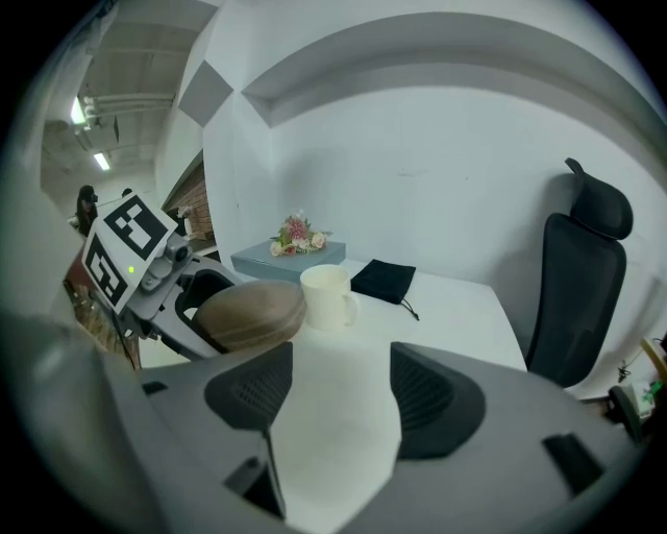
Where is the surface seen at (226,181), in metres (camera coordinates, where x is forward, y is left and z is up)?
(0.549, 0.485, 0.360)

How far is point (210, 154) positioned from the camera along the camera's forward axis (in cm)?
56.8

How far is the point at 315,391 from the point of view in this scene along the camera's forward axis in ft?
0.55

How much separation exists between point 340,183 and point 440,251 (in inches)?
15.98

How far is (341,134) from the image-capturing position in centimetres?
45.0

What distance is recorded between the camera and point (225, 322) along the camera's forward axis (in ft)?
0.41

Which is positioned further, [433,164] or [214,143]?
[214,143]

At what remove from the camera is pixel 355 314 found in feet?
0.77

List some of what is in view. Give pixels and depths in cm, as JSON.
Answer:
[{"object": "case", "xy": [249, 313], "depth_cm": 12.8}]

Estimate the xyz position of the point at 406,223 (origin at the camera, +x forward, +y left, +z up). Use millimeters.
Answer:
(460, -214, 129)

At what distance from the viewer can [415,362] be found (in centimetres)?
7.7

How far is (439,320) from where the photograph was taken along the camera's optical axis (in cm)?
26.7

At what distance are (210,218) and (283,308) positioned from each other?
1703 mm

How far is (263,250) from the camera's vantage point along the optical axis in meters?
0.49

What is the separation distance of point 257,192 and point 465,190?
2.526 ft

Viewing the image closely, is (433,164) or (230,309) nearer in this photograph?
(230,309)

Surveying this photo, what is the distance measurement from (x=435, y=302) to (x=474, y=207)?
0.30 meters

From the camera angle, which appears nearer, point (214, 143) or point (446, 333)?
point (446, 333)
